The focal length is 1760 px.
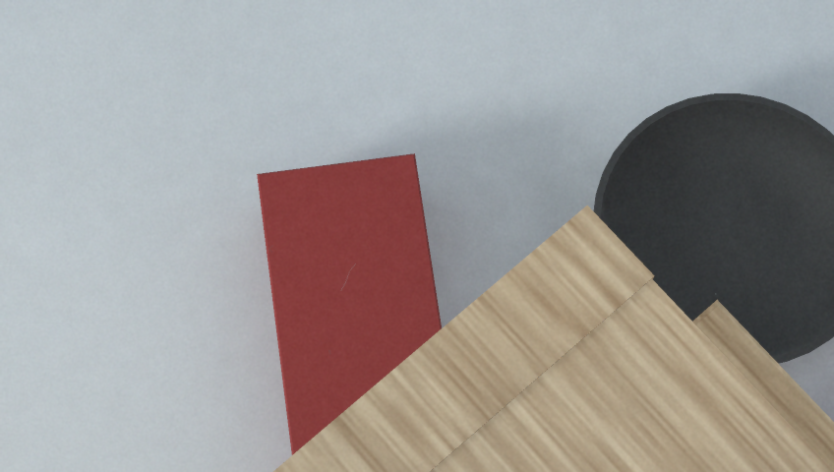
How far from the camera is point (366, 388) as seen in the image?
2.159ft

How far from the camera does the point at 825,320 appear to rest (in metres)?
0.692

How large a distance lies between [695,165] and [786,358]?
9.3 cm

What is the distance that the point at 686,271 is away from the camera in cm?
71.2

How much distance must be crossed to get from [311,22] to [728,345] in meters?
0.466

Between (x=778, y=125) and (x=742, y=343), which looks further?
(x=778, y=125)

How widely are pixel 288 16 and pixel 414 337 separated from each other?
164 millimetres

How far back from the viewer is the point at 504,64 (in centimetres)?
74.2

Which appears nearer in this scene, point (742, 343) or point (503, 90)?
point (742, 343)

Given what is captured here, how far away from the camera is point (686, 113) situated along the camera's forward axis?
0.712 m

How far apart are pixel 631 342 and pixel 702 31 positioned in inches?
18.99

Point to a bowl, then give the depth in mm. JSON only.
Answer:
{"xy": [732, 213], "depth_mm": 720}

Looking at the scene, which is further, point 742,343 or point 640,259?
point 640,259

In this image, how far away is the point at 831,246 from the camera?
710mm

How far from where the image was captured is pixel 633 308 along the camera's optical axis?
0.287 meters

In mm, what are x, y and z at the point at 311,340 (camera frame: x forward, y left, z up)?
(663, 40, -39)

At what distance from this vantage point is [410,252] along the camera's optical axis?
67.5cm

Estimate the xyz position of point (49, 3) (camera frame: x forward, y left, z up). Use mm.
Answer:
(747, 156, 99)
